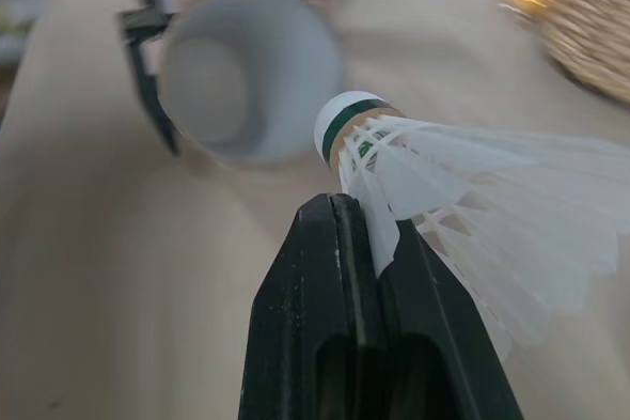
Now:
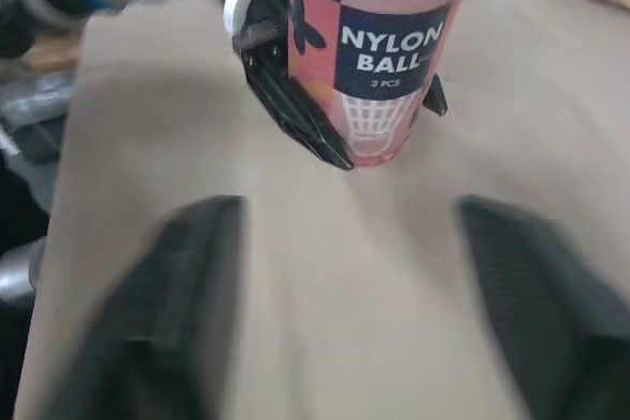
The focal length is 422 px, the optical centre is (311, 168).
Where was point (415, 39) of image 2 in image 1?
moved
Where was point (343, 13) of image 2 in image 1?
moved
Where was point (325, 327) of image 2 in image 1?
out of view
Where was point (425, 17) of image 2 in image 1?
moved
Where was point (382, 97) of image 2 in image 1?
moved
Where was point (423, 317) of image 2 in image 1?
out of view
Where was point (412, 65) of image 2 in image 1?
moved
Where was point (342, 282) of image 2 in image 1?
out of view
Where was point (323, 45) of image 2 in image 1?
moved
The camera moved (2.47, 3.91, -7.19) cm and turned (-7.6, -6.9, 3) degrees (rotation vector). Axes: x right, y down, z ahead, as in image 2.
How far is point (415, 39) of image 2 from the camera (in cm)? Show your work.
In image 1: it moved, so can't triangulate
Depth: about 13.8 cm
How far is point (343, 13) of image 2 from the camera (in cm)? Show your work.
In image 1: it moved, so can't triangulate
Depth: about 13.3 cm
